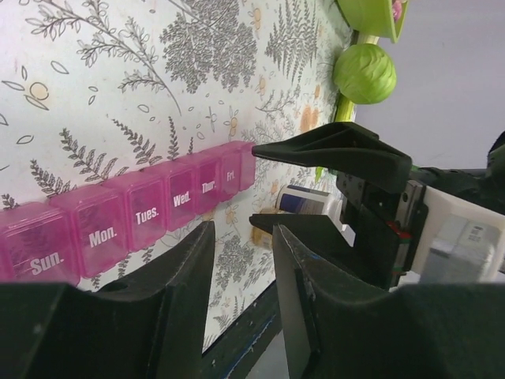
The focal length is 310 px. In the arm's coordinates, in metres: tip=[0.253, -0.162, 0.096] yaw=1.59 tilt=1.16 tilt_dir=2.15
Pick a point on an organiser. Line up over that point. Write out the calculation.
Organiser: at (95, 207)
Where the gripper would land: (153, 206)
Error right in the image ≈ -0.035 m
Error up in the image ≈ 0.014 m
Image right, in the arm's axes = (cos(yaw), sin(yaw)) = (cos(1.59), sin(1.59)) = (-0.019, 1.000)
Image up, in the arm's axes = (-sin(yaw), cos(yaw)) = (-1.000, -0.019)
Move = error right × image right + error up × image up = -0.035 × (-0.019, 1.000) + 0.014 × (-1.000, -0.019) = (-0.013, -0.035) m
New position = tip + move = (0.253, -0.162) + (-0.013, -0.035) = (0.240, -0.197) m
Length of the move = √((-0.013)² + (-0.035)²) = 0.037 m
Lined up before moving (within 0.02 m)? 0.037 ≥ 0.02, so no
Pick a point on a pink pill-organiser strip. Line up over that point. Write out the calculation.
Pink pill-organiser strip: at (71, 237)
Where the gripper would land: (153, 206)
Error right in the image ≈ -0.048 m
Error up in the image ≈ 0.004 m
Image right, in the arm's axes = (cos(yaw), sin(yaw)) = (cos(1.59), sin(1.59)) = (-0.019, 1.000)
Image up, in the arm's axes = (-sin(yaw), cos(yaw)) = (-1.000, -0.019)
Move = error right × image right + error up × image up = -0.048 × (-0.019, 1.000) + 0.004 × (-1.000, -0.019) = (-0.003, -0.048) m
New position = tip + move = (0.253, -0.162) + (-0.003, -0.048) = (0.250, -0.210) m
Length of the move = √((-0.003)² + (-0.048)²) = 0.048 m
Lined up before moving (within 0.02 m)? 0.048 ≥ 0.02, so no
